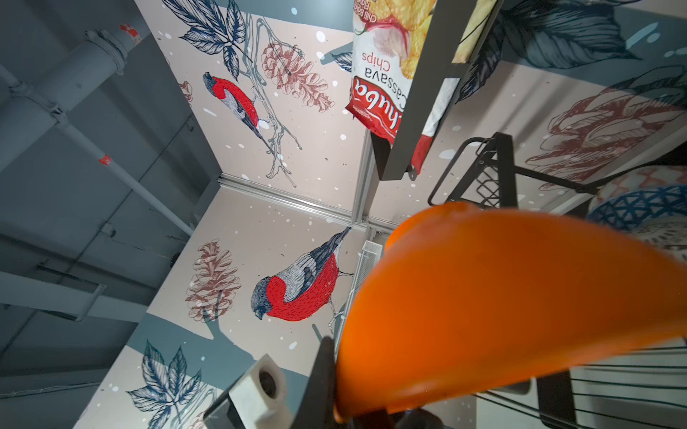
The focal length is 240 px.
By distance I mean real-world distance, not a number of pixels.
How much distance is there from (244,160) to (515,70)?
733mm

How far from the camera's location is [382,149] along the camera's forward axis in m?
0.464

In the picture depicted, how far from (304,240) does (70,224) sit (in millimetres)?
2686

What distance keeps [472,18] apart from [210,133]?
0.751 metres

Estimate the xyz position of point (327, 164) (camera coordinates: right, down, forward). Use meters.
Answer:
(-0.044, -0.125, 0.700)

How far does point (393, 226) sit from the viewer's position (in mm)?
842

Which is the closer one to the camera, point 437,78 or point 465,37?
point 465,37

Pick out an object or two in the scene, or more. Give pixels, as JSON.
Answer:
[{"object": "plain orange bowl", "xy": [502, 304]}]

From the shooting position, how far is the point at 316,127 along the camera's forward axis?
605 mm

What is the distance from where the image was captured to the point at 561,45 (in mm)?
341

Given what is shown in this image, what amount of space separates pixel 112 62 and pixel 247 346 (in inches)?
70.12

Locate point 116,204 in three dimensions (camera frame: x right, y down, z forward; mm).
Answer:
(-2350, -64, 2506)

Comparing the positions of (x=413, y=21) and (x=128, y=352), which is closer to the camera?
(x=413, y=21)

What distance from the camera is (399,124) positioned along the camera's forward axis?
311 mm

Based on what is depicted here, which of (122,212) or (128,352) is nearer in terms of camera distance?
(128,352)

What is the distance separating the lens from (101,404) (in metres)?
0.613

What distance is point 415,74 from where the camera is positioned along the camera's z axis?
0.256 metres

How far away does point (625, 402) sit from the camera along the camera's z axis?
293 mm
